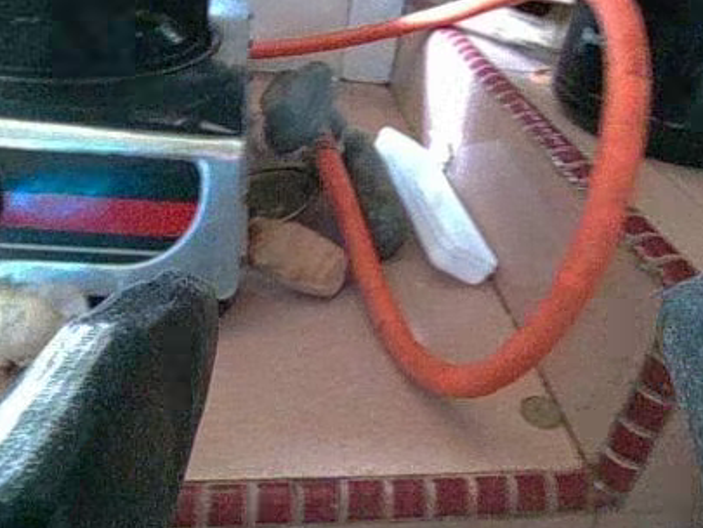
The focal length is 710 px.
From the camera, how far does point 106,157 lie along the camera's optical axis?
33.8 centimetres

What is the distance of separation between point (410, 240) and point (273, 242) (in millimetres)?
110

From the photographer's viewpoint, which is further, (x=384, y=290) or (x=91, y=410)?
(x=384, y=290)

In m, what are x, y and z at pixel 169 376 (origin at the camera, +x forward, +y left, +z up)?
(0.084, 0.021, -0.013)

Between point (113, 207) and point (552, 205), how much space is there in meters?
0.225

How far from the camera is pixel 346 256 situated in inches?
15.98

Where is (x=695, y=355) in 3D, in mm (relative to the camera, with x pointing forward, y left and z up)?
(90, -45, -12)

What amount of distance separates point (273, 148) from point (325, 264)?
9.7 centimetres

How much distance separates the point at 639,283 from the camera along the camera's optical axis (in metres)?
0.295

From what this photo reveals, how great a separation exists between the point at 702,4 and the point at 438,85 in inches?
10.02

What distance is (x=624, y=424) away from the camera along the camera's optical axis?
0.301m

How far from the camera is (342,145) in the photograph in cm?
50.4

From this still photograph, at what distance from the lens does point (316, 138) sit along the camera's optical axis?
46.2 cm

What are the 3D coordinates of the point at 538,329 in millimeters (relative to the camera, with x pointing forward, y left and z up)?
(268, -72, -25)

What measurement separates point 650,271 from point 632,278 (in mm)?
12

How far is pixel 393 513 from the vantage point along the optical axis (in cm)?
29.4

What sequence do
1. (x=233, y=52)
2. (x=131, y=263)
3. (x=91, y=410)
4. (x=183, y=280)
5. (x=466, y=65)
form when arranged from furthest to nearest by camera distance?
(x=466, y=65)
(x=233, y=52)
(x=131, y=263)
(x=183, y=280)
(x=91, y=410)

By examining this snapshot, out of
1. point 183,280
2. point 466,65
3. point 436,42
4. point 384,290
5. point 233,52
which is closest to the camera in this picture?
point 183,280

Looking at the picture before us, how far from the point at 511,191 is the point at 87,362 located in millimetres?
383

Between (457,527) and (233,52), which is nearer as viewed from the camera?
(457,527)

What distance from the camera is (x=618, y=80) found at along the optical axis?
0.883ft

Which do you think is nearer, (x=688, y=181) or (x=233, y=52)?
(x=688, y=181)

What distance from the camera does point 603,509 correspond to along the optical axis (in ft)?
1.023
